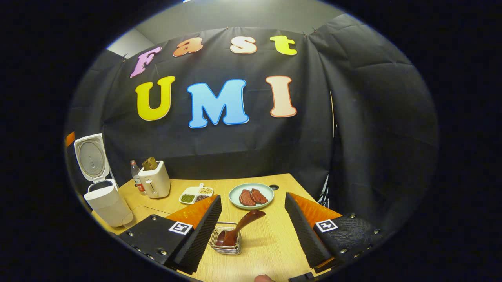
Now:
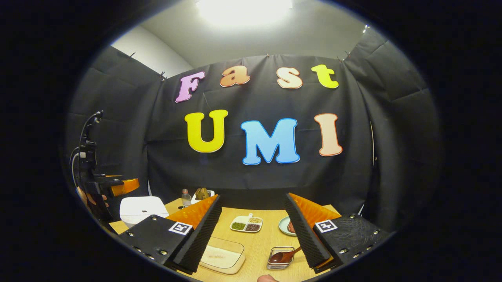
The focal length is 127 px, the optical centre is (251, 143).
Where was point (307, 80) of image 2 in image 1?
[263, 47]
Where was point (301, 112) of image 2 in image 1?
[252, 74]
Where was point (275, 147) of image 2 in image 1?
[222, 108]
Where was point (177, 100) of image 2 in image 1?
[132, 75]
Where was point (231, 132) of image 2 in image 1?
[179, 96]
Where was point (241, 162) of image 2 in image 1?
[187, 126]
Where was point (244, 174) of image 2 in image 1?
[191, 139]
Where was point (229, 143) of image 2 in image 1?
[176, 108]
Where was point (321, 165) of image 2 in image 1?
[274, 127]
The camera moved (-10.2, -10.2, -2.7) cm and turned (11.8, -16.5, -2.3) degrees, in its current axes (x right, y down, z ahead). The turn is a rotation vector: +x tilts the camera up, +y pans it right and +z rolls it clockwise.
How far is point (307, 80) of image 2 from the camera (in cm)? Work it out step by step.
Match in image 1: (263, 47)
Lens distortion: too large to triangulate
Depth ≈ 76.4 cm
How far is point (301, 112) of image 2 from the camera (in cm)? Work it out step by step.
Match in image 1: (252, 74)
Lens distortion: too large to triangulate
Depth ≈ 73.9 cm
